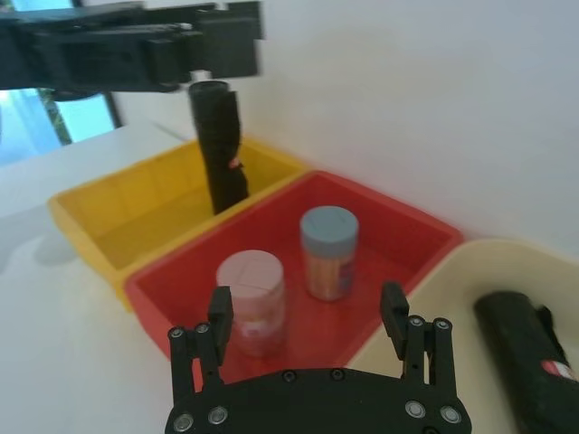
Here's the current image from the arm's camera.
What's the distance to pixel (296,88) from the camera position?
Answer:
14.1 inches.
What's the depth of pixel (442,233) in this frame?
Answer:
12.1 inches.
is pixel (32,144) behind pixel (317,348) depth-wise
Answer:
Yes.
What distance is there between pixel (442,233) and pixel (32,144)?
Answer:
70.8 inches.
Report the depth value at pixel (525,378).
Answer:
9.2 inches.
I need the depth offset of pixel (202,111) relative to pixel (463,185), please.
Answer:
2.9 inches.
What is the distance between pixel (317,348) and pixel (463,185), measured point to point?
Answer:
7.1 inches.
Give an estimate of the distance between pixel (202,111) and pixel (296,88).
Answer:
3.9 inches.
